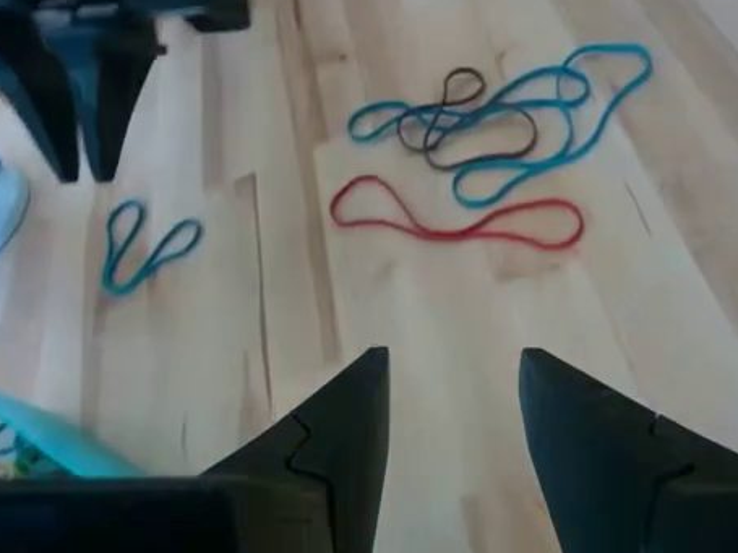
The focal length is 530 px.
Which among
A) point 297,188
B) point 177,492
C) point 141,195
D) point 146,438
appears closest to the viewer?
point 177,492

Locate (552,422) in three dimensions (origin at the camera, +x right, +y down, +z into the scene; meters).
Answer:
(0.030, 0.024, 0.085)

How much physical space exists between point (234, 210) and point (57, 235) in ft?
0.537

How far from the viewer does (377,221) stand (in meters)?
0.306

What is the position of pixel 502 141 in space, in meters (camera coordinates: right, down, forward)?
(0.077, -0.077, 0.297)

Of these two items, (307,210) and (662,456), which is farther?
(307,210)

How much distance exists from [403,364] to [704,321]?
0.138m

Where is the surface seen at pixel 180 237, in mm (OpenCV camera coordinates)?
(-127, -26, 367)

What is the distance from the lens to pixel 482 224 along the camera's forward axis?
0.915 ft

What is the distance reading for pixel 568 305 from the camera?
0.793 feet

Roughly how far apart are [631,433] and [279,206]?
299 millimetres

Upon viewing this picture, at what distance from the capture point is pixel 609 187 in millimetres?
259

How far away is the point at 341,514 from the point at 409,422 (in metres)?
0.190

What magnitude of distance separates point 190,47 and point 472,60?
0.266 meters

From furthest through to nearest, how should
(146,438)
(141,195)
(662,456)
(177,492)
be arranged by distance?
(141,195) > (146,438) > (662,456) > (177,492)

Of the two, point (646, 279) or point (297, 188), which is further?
point (297, 188)

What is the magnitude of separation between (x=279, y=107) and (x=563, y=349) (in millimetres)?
266

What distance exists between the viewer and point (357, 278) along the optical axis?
0.296 meters

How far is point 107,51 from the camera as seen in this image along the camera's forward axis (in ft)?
0.862

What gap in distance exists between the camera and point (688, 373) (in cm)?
20.9

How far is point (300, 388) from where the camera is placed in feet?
0.919

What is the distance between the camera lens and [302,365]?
0.937ft

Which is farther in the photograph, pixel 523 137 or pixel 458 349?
pixel 523 137
